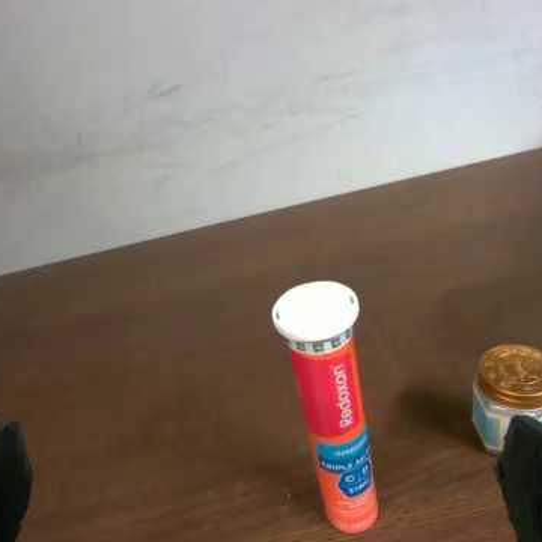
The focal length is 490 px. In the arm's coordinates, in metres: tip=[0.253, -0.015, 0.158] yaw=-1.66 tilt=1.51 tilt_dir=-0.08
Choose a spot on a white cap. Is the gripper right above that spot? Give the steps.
White cap: at (316, 312)
Spot straight below the gripper: below the image
Offset right in the image ≈ 0.013 m
Offset up in the image ≈ 0.082 m
Image right, in the arm's axes = (cos(yaw), sin(yaw)) = (cos(-1.66), sin(-1.66)) = (-0.089, -0.996)
Image up, in the arm's axes = (-sin(yaw), cos(yaw)) = (0.996, -0.089)
Move = offset right × image right + offset up × image up = 0.013 × (-0.089, -0.996) + 0.082 × (0.996, -0.089) = (0.081, -0.020) m
Goal = tip + move = (0.253, -0.015) + (0.081, -0.020) = (0.334, -0.035) m
Distance to move = √(0.081² + (-0.020)²) = 0.083 m
Lined up (within 0.02 m)? 0.083 ≥ 0.02, so no
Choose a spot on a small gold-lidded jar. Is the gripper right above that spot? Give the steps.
Small gold-lidded jar: at (515, 395)
Spot straight below the gripper: below the image
Offset right in the image ≈ 0.100 m
Offset up in the image ≈ 0.110 m
Image right, in the arm's axes = (cos(yaw), sin(yaw)) = (cos(-1.66), sin(-1.66)) = (-0.089, -0.996)
Image up, in the arm's axes = (-sin(yaw), cos(yaw)) = (0.996, -0.089)
Move = offset right × image right + offset up × image up = 0.100 × (-0.089, -0.996) + 0.110 × (0.996, -0.089) = (0.101, -0.109) m
Goal = tip + move = (0.253, -0.015) + (0.101, -0.109) = (0.354, -0.124) m
Distance to move = √(0.101² + (-0.109)²) = 0.149 m
Lined up (within 0.02 m)? 0.149 ≥ 0.02, so no
